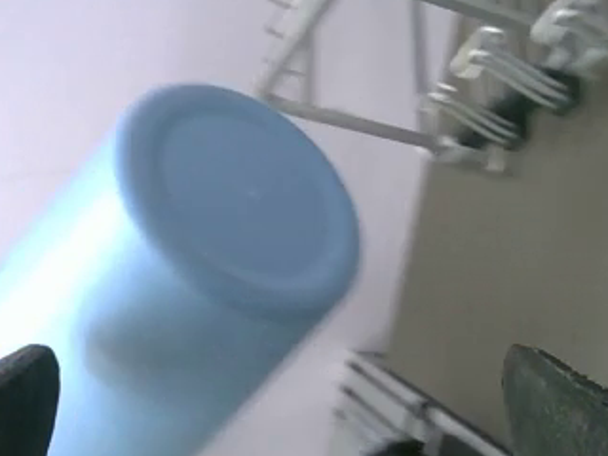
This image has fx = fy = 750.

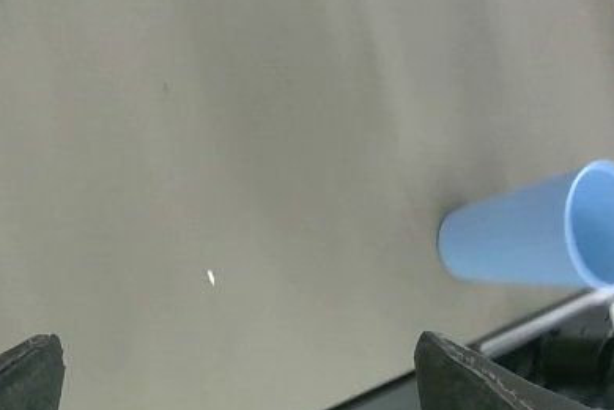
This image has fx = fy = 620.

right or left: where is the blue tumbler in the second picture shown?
right
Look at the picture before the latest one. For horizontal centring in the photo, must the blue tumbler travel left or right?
right
